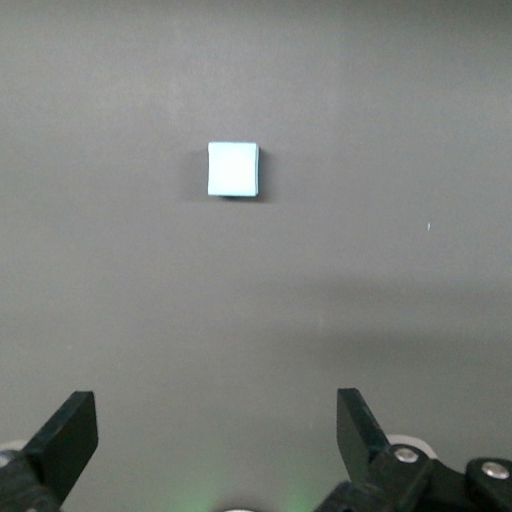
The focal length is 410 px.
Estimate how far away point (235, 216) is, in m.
0.565
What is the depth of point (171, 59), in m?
0.528
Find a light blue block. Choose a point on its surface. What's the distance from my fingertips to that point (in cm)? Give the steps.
Where the fingertips would meet: at (218, 416), depth ~ 16.4 cm
Light blue block: at (233, 160), depth ~ 50.3 cm
Forward = object depth - fingertip depth = 50.3 - 16.4 = 33.9 cm
Right of the fingertips ~ -0.3 cm
Down from the fingertips ~ -18.4 cm
Straight-line distance = sqrt(forward**2 + right**2 + down**2) = sqrt(33.9**2 + (-0.3)**2 + (-18.4)**2) = 38.6 cm
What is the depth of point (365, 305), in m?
0.575
